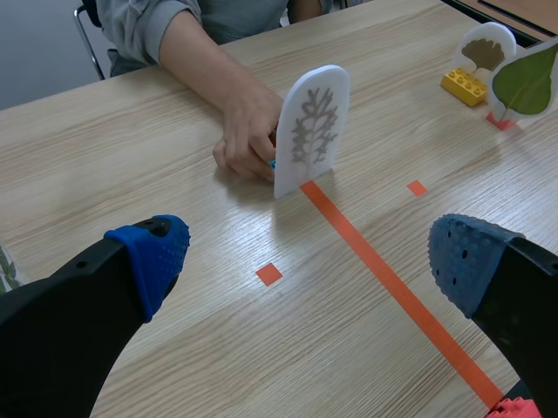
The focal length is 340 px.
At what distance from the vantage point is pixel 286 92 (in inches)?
19.39

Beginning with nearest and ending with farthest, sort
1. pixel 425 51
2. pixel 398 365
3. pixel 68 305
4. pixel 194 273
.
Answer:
pixel 68 305
pixel 398 365
pixel 194 273
pixel 425 51

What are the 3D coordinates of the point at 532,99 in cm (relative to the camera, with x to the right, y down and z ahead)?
(31.7, -14.8, 43.0)

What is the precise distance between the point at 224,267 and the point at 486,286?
0.925 ft

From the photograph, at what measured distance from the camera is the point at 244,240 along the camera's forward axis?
0.364 meters

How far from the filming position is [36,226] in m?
0.358

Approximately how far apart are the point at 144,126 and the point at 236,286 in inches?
9.92

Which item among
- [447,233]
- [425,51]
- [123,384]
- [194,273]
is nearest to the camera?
[447,233]

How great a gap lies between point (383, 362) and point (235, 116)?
302 millimetres

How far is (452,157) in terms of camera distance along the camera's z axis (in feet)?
1.465

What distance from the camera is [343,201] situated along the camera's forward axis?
39.9 cm

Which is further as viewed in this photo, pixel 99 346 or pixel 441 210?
pixel 441 210

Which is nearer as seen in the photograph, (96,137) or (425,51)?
(96,137)

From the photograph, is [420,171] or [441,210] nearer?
[441,210]

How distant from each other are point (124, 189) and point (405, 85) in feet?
1.396

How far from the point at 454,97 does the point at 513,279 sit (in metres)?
0.514

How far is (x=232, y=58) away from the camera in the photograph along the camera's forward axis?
17.17 inches

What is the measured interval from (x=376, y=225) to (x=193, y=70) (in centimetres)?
30.1

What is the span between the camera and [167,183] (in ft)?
1.304

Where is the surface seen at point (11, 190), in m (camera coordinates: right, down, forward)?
(-0.302, -0.029, 0.379)

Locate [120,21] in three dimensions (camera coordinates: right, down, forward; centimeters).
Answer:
(-21.1, -25.5, 44.4)

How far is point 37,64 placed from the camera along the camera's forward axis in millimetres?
815

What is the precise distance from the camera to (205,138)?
0.437 metres
